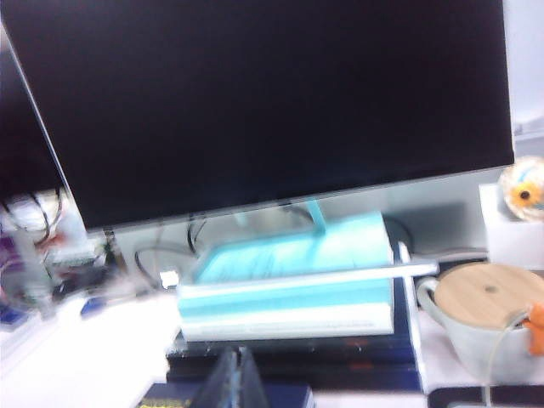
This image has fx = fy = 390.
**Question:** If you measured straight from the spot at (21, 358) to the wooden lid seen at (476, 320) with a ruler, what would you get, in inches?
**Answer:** ~26.5 in

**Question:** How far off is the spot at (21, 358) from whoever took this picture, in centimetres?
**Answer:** ~62.8 cm

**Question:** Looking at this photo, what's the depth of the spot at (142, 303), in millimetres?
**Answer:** ~708 mm

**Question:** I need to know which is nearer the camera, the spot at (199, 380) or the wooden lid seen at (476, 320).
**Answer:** the wooden lid seen at (476, 320)

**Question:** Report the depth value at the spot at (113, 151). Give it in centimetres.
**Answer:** ~48.5 cm

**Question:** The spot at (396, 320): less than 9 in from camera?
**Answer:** no

